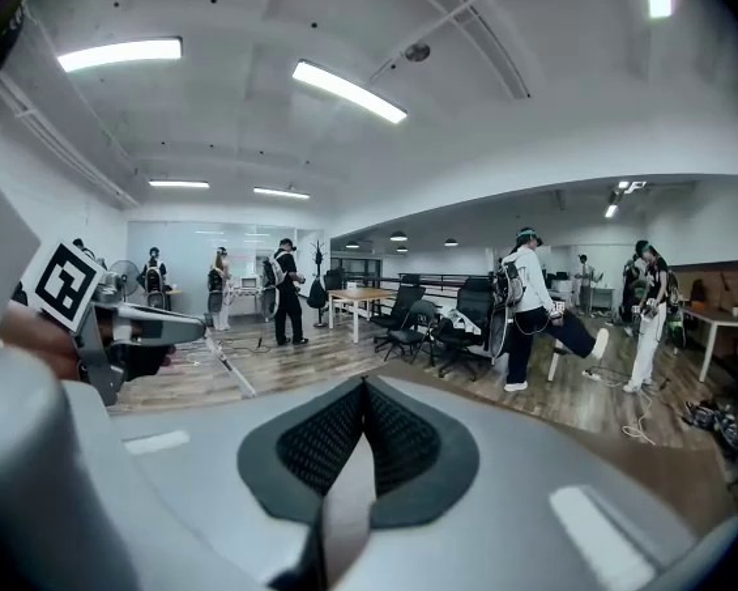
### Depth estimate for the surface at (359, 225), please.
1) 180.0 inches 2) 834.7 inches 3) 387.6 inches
1)

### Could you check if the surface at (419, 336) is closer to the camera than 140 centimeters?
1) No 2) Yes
1)

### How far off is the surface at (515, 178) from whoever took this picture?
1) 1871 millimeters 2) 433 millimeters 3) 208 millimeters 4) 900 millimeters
1)

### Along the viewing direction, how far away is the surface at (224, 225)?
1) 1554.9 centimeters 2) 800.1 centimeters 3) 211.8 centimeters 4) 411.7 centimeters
4)

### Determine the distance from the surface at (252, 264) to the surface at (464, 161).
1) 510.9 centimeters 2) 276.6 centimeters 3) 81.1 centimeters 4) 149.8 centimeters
1)

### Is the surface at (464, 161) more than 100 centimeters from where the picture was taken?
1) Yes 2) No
1)

